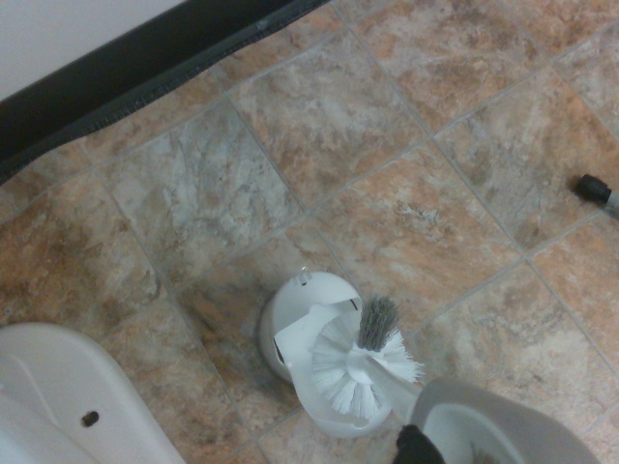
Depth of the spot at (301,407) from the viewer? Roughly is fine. 0.69 m or so.
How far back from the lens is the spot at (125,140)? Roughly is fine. Around 0.78 m.
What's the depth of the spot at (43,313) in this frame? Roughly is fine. I'd estimate 0.73 m.
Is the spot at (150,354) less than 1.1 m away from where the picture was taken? yes
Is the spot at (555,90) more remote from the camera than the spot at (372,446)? yes
